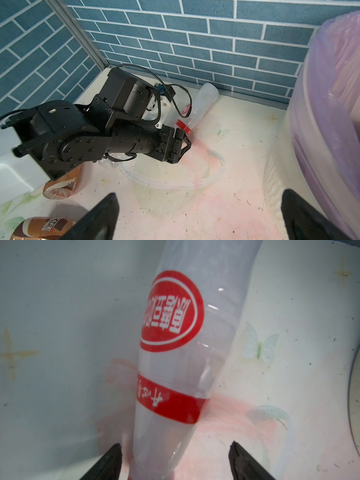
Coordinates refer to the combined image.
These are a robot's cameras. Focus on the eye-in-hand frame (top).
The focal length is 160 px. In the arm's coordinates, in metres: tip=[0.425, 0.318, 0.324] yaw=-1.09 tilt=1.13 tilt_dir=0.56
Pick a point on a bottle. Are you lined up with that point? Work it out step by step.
Bottle: at (201, 106)
Spot straight below the gripper: (220, 228)
Error right in the image ≈ -0.031 m
Error up in the image ≈ 0.262 m
Image right, in the arm's axes = (cos(yaw), sin(yaw)) = (cos(-1.09), sin(-1.09)) = (0.462, -0.887)
Image up, in the arm's axes = (-sin(yaw), cos(yaw)) = (0.887, 0.462)
Move = error right * image right + error up * image up = -0.031 * (0.462, -0.887) + 0.262 * (0.887, 0.462) = (0.218, 0.149) m
Target = tip + move = (0.425, 0.318) + (0.218, 0.149) = (0.643, 0.467) m
Distance to move = sqrt(0.218^2 + 0.149^2) = 0.264 m
Lined up (within 0.02 m)? 0.264 >= 0.02, so no
